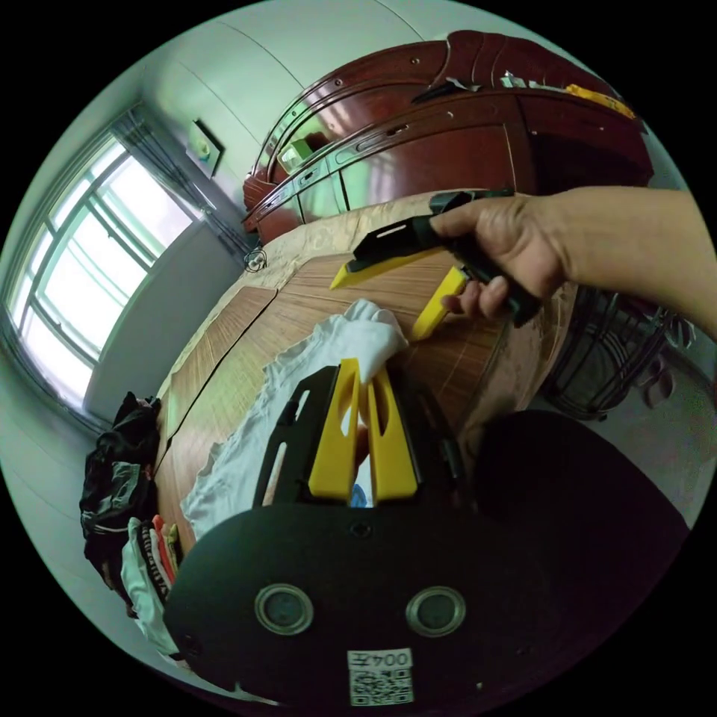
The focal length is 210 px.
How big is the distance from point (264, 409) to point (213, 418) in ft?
0.976

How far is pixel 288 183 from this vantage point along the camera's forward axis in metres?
0.885

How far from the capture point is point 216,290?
78.20 inches

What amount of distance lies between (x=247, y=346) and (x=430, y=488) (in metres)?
0.791

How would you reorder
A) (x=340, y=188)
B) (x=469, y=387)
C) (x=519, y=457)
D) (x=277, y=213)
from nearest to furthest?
(x=519, y=457), (x=469, y=387), (x=340, y=188), (x=277, y=213)

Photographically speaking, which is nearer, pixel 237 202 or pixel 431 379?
pixel 431 379

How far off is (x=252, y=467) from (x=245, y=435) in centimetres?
9.2

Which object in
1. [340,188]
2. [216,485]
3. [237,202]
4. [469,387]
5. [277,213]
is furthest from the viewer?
[237,202]

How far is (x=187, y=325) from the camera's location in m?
1.853

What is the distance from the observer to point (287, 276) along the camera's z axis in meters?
0.887

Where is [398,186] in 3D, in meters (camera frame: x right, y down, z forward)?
(0.126, -0.601, 0.555)

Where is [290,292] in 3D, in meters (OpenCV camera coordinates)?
(-0.276, -0.284, 0.777)

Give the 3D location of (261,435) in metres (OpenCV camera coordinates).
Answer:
(-0.213, 0.151, 0.406)

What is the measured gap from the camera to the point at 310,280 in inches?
29.23

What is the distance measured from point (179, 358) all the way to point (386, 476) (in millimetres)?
1912

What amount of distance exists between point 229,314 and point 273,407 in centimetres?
96.1

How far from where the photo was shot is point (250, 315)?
87.2 cm

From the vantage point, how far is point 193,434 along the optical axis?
0.606 metres

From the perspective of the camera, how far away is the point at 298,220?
1039 millimetres

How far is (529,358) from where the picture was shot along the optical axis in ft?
0.967

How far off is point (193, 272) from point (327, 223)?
1.957 meters

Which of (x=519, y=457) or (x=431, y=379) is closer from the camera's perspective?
(x=519, y=457)

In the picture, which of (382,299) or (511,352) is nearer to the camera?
(511,352)
